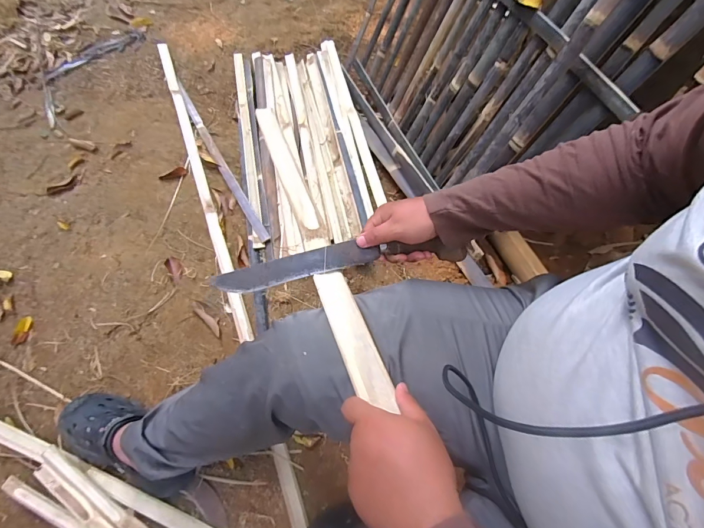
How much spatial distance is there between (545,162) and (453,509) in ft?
1.240

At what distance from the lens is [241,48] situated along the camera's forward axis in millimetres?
1401

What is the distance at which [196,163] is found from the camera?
108.6 cm

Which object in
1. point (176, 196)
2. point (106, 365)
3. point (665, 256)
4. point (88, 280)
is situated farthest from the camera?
point (176, 196)

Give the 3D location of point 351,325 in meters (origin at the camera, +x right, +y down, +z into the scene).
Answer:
(0.000, 0.076, 0.444)

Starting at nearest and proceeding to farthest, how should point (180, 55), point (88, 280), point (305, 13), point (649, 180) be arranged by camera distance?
point (649, 180) < point (88, 280) < point (180, 55) < point (305, 13)

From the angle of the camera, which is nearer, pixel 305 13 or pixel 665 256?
pixel 665 256

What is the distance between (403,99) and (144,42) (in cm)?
103.8

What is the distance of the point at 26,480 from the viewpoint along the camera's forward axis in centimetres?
72.7

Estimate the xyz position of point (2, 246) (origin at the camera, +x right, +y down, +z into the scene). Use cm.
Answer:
(-94.3, -4.7, 97.0)

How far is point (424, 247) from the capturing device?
1.634 feet

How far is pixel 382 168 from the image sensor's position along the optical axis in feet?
3.676

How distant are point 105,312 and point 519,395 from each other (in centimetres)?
94.1

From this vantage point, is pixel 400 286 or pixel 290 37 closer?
pixel 400 286

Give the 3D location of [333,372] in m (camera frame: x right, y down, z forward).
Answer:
(-0.022, 0.127, 0.419)

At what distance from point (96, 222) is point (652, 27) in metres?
1.300

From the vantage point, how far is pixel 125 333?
86.7 centimetres

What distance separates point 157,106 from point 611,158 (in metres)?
1.336

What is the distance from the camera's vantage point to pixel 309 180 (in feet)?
3.519

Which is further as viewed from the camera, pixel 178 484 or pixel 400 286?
pixel 178 484

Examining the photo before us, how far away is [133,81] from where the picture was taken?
1.279 meters

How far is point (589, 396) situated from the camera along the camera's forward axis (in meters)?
0.276

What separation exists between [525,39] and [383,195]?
0.496 m
